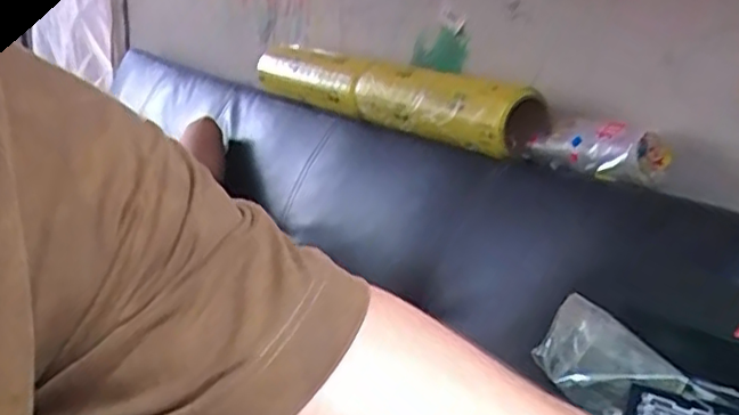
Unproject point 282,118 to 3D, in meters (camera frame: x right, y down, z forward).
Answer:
(-0.171, -0.175, 1.463)

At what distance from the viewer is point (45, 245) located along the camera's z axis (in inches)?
8.32

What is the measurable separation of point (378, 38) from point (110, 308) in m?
1.125

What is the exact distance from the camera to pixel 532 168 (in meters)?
0.951

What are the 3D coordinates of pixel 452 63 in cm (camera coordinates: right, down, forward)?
(12.8, -22.3, 115.4)

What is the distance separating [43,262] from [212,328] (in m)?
0.051

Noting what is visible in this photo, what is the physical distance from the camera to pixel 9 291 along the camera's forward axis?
20.4cm

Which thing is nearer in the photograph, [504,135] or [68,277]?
[68,277]

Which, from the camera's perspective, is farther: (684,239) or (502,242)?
(502,242)

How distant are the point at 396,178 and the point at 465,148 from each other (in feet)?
0.518

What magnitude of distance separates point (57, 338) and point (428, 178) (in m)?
0.898

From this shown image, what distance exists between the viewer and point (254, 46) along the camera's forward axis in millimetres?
1634

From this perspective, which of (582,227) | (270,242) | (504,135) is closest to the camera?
(270,242)

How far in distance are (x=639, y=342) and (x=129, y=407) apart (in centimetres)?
30.8

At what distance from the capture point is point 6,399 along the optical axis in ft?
0.678

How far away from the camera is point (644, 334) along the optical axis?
429mm

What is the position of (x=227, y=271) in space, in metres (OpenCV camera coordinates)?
(-0.044, 0.020, 0.232)

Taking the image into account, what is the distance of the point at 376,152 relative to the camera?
120.3 cm

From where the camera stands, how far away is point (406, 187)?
114.0 cm

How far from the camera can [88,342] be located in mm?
228

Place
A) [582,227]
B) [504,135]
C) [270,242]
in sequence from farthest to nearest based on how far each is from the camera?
[504,135] > [582,227] > [270,242]

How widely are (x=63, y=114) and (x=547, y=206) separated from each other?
75.1 centimetres

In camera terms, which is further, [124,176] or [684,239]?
[684,239]
